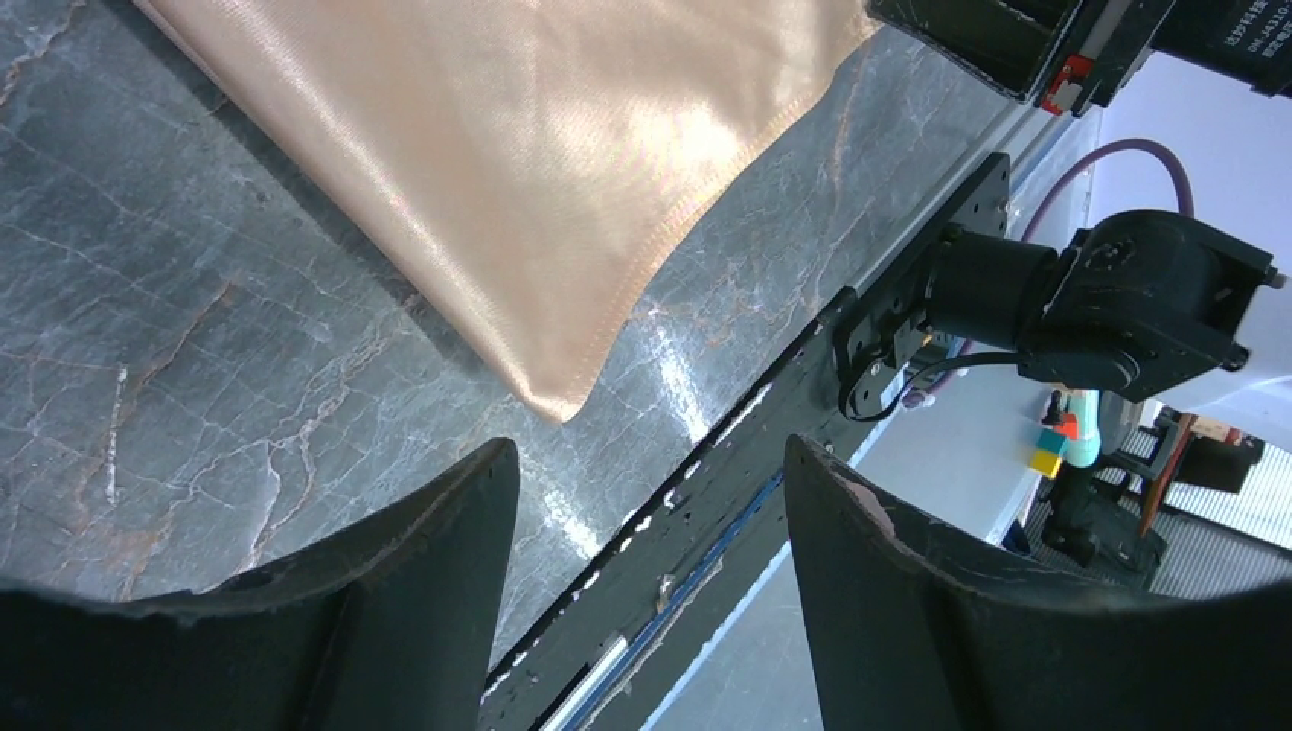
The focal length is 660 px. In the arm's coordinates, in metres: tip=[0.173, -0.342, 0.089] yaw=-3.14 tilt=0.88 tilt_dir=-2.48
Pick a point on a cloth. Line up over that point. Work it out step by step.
Cloth: at (526, 133)
Spot straight below the gripper: (505, 376)
Offset right in the image ≈ 0.022 m
Offset up in the image ≈ 0.065 m
Image right, in the arm's axes = (cos(yaw), sin(yaw)) = (cos(-3.14), sin(-3.14)) = (-1.000, -0.002)
Image up, in the arm's axes = (-sin(yaw), cos(yaw)) = (0.002, -1.000)
Move = offset right × image right + offset up × image up = 0.022 × (-1.000, -0.002) + 0.065 × (0.002, -1.000) = (-0.022, -0.065) m
Goal = tip + move = (0.173, -0.342) + (-0.022, -0.065) = (0.151, -0.407) m
Length of the move = √((-0.022)² + (-0.065)²) = 0.069 m
Already lined up (within 0.02 m)? 0.069 ≥ 0.02, so no
